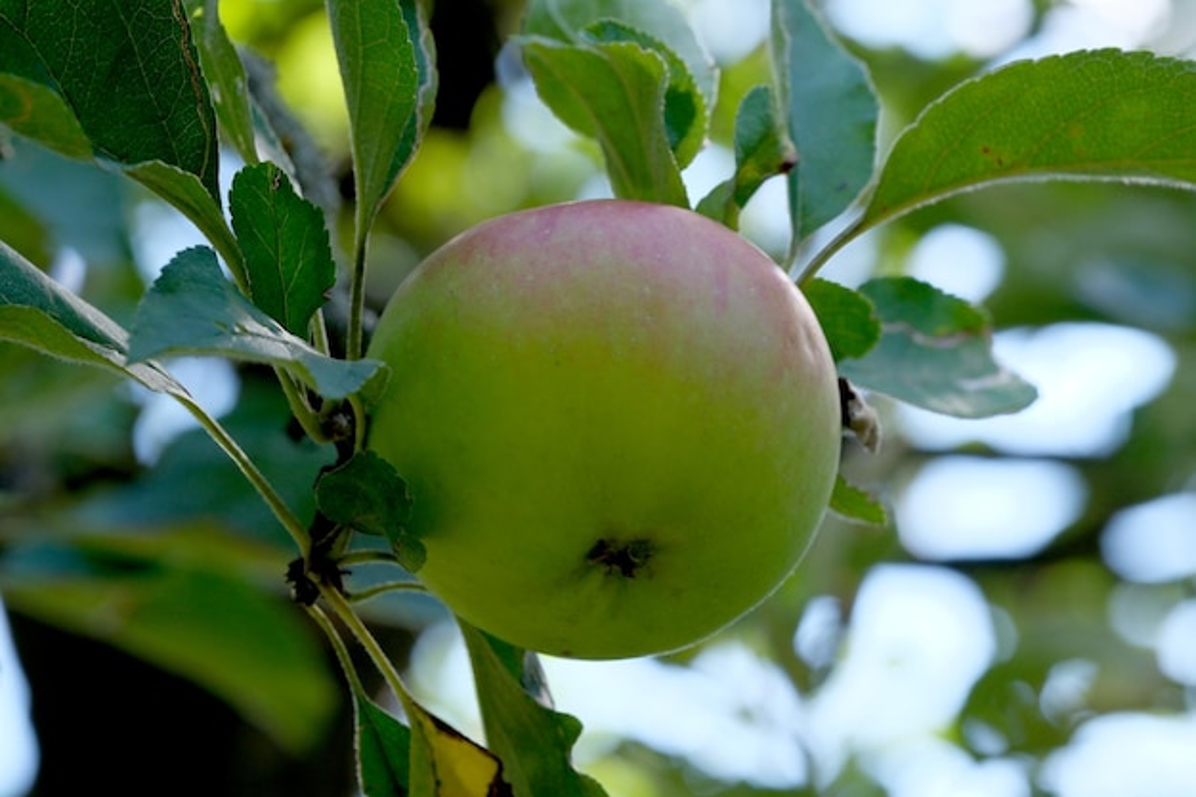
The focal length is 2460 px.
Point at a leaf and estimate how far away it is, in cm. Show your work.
Position in the image: (230, 327)
Opposite edges: (146, 295), (365, 381)
Apparent size = √((365 - 146)² + (381 - 295)²) = 235 px
Actual size ≈ 3.2 cm
Depth = focal length · actual size / apparent size = 2460 · 3.2 / 235 = 33.5 cm
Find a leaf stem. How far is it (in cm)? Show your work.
Position in the image: (300, 408)
Opposite edges: (276, 367), (323, 442)
Apparent size = √((323 - 276)² + (442 - 367)²) = 89 px
Actual size ≈ 1.4 cm
Depth = focal length · actual size / apparent size = 2460 · 1.4 / 89 = 38.7 cm
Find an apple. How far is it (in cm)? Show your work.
Position in the image: (604, 427)
Opposite edges: (413, 274), (788, 572)
Apparent size = √((788 - 413)² + (572 - 274)²) = 479 px
Actual size ≈ 7.1 cm
Depth = focal length · actual size / apparent size = 2460 · 7.1 / 479 = 36.5 cm
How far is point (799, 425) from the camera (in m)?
0.368
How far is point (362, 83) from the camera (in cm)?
38.9
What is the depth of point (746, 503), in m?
0.364
